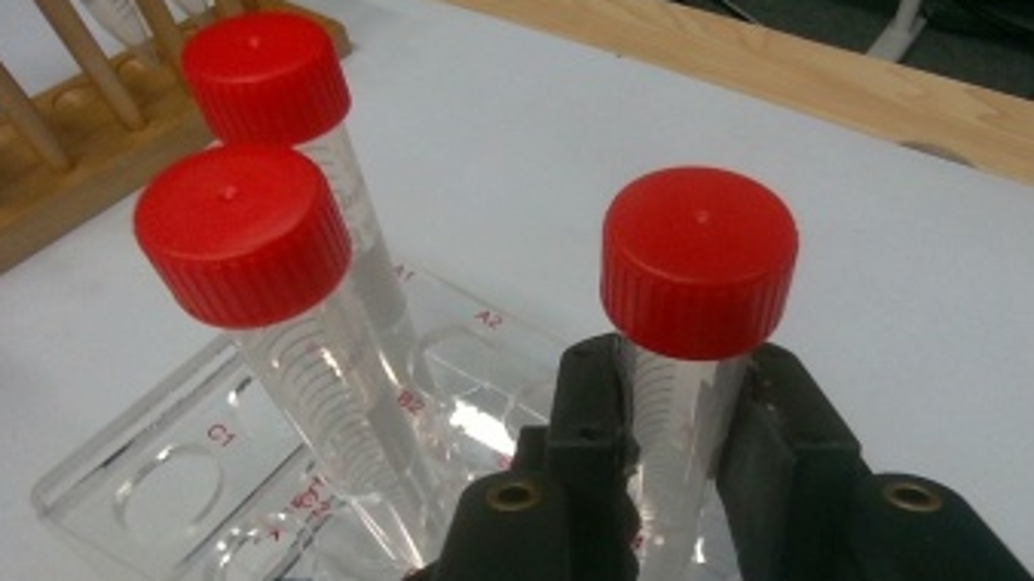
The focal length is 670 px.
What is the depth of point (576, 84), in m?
0.308
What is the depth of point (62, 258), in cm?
24.4
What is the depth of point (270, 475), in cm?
11.7
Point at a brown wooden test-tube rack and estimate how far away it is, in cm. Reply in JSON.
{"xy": [81, 142], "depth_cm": 25.9}
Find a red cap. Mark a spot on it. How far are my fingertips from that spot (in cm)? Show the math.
Where the fingertips would meet: at (659, 407), depth ≈ 11.2 cm
Red cap: at (702, 233), depth ≈ 5.8 cm
Forward = object depth − fingertip depth = 5.8 − 11.2 = -5.4 cm
Right of the fingertips ≈ -0.1 cm
Down from the fingertips ≈ -1.9 cm
Straight-line distance = √(forward² + right² + down²) = √((-5.4)² + (-0.1)² + (-1.9)²) = 5.7 cm
